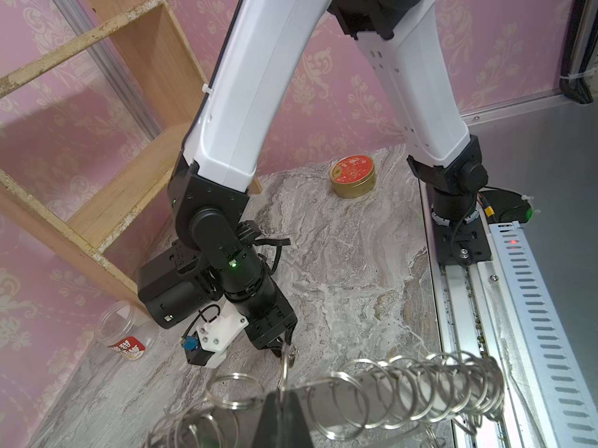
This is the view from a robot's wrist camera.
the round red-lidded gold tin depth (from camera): 62.9 centimeters
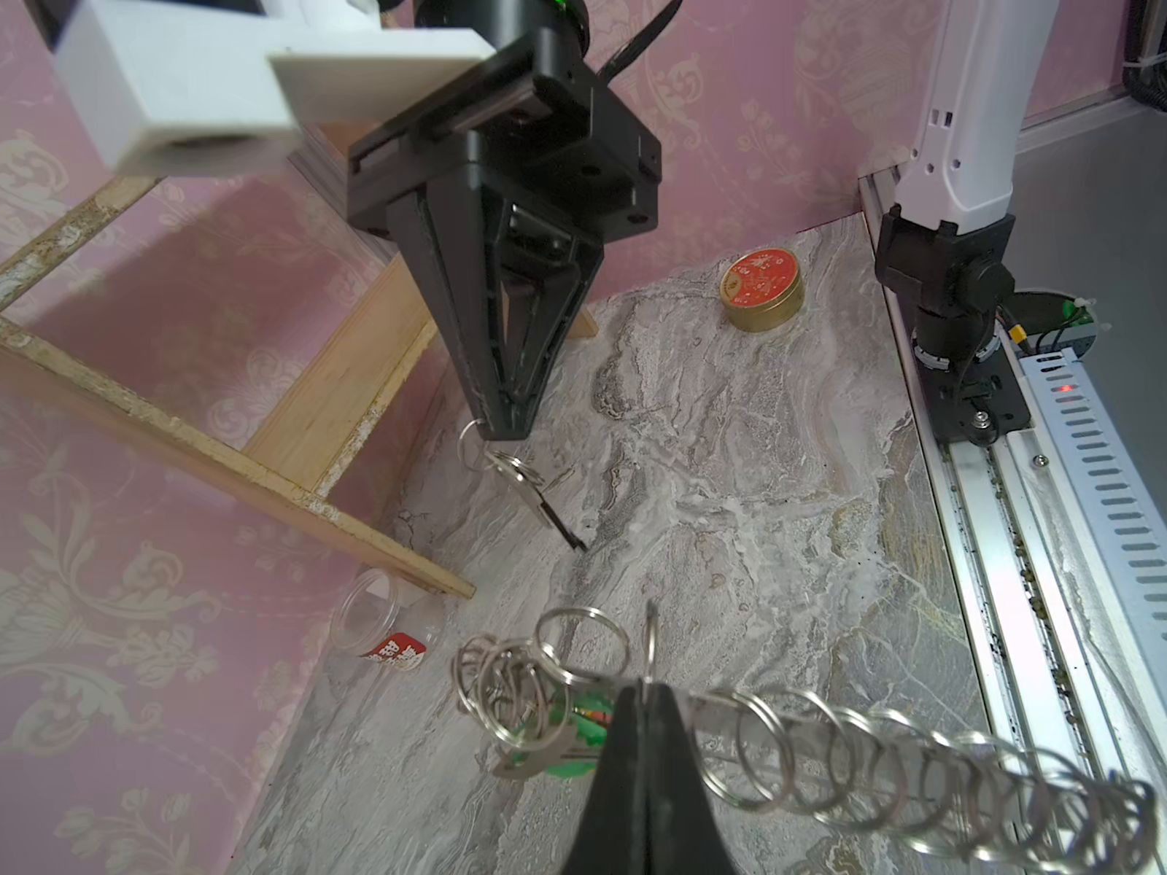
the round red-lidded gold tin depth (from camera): 59.4 centimeters
